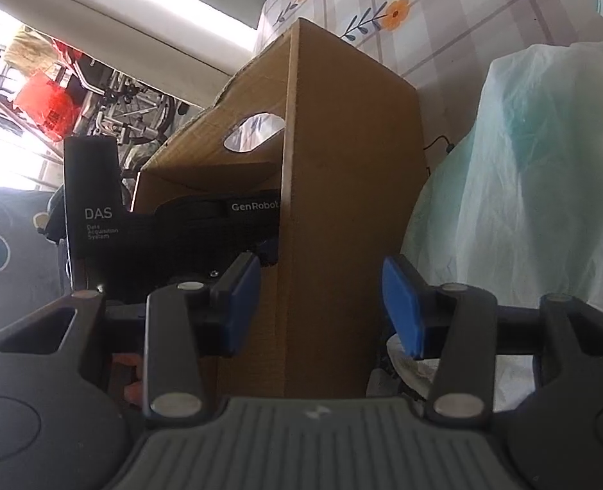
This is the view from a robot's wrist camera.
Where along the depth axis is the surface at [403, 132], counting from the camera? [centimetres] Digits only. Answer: 33.7
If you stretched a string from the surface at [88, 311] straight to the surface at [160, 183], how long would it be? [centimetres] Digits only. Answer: 50.7
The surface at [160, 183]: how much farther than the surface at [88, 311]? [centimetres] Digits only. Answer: 48.3
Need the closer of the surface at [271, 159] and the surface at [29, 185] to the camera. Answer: surface at [271, 159]
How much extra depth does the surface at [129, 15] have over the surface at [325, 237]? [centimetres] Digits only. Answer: 152.2
